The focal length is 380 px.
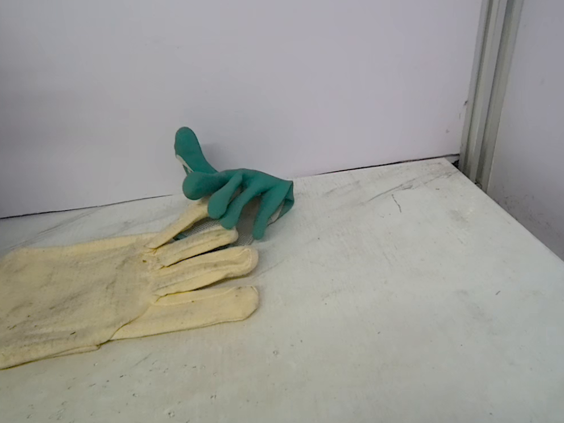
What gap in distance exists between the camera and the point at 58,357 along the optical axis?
0.930ft

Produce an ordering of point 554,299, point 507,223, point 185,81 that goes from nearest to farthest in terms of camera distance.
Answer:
1. point 554,299
2. point 507,223
3. point 185,81

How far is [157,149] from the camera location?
446mm

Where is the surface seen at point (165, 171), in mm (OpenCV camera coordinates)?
(-129, -40, 458)

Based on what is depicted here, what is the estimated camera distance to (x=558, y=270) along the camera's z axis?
0.30 m

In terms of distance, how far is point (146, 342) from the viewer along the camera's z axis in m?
0.29

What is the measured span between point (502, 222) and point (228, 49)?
0.32 m

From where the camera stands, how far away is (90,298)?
316 millimetres

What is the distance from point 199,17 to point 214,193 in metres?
0.16

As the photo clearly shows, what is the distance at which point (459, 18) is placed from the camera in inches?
16.82

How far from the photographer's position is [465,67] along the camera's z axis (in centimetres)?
45.3

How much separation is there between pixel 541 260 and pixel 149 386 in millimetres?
328

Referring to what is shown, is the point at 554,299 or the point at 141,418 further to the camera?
the point at 554,299

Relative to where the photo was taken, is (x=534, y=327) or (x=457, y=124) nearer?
(x=534, y=327)

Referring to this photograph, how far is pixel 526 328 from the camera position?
0.26m

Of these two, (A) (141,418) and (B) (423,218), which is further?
(B) (423,218)

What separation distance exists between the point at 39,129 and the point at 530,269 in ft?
1.59

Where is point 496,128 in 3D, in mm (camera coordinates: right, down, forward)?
(268, -96, 458)

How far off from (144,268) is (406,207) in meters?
0.27

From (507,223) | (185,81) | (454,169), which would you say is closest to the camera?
(507,223)

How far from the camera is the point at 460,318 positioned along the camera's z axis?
0.886 ft

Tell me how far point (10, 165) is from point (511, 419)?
49.7 cm

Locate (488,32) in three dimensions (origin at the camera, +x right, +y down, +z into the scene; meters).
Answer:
(0.233, -0.186, 0.420)
